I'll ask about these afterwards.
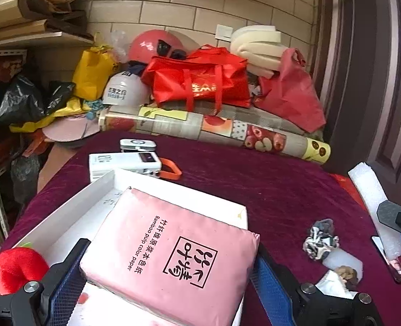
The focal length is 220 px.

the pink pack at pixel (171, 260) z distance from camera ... 8 cm
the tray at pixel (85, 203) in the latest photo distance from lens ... 31 cm
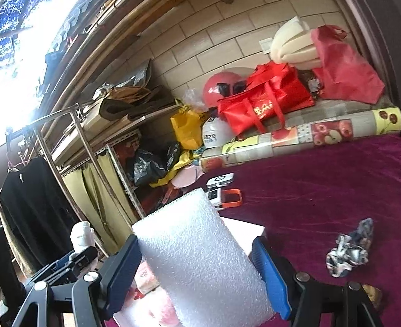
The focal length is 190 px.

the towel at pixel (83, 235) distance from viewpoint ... 22 cm
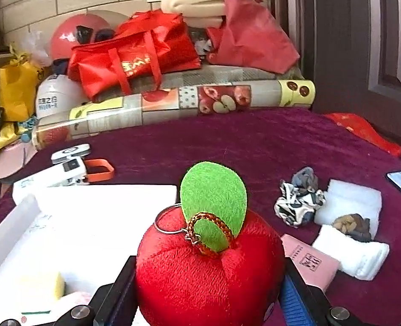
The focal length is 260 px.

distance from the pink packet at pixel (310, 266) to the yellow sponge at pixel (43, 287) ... 27 cm
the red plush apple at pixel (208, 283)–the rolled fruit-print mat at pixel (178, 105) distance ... 67 cm
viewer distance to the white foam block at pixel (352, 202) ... 31 cm
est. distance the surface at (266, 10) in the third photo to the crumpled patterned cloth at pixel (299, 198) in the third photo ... 76 cm
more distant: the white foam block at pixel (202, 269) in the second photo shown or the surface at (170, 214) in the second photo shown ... the surface at (170, 214) in the second photo shown
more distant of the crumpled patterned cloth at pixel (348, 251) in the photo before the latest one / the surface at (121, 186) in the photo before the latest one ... the surface at (121, 186) in the photo before the latest one
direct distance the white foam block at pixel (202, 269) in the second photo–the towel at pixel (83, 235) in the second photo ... 21 cm
